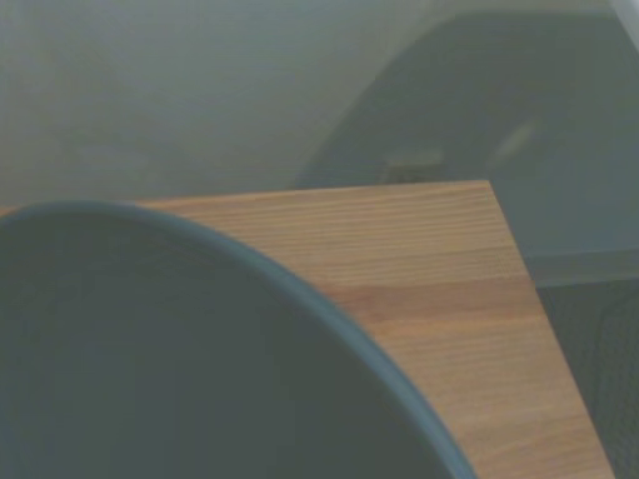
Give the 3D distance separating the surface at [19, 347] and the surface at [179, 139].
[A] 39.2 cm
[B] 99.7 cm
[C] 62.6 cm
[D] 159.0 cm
C

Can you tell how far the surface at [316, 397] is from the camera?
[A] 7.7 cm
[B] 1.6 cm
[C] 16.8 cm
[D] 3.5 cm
C

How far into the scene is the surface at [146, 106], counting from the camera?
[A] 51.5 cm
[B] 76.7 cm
B

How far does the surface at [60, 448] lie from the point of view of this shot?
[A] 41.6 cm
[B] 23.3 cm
B

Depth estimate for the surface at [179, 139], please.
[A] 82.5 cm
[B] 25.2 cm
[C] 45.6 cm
A

